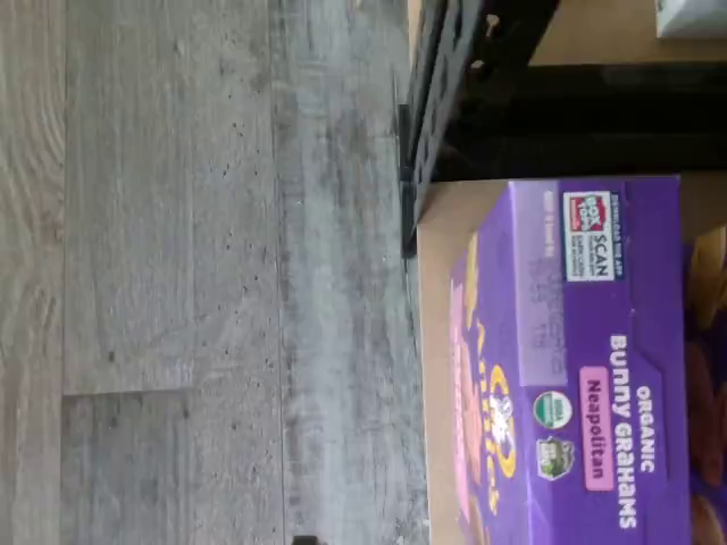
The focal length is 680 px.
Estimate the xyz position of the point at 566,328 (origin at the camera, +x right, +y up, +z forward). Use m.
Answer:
(0.052, -0.012, 0.184)

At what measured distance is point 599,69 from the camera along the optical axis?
1.104 feet

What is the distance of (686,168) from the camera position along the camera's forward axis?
38.2 cm

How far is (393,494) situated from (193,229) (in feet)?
0.72

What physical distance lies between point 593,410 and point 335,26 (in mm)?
384

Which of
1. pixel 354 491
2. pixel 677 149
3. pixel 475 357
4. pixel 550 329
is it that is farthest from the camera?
pixel 354 491

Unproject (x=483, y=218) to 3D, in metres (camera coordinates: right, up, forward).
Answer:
(0.063, 0.038, 0.394)

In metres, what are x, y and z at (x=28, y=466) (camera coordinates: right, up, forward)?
(-0.220, -0.116, 0.441)

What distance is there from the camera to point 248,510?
440mm

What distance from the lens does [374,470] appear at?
1.461 ft

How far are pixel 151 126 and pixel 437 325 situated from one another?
0.25 metres

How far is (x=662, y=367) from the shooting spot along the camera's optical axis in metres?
0.18

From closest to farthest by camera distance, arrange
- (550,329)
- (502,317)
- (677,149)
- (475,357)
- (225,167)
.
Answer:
(550,329) < (502,317) < (475,357) < (677,149) < (225,167)

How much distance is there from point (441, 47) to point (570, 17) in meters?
0.22

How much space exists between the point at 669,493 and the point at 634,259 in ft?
0.20

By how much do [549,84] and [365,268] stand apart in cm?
18.0

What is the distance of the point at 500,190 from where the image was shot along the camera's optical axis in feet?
1.30

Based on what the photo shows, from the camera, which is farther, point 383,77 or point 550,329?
point 383,77

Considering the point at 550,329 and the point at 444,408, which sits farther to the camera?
the point at 444,408

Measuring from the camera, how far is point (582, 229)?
187 mm

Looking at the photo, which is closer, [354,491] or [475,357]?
[475,357]

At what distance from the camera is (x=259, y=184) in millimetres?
471

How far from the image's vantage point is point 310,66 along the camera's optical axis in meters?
0.48
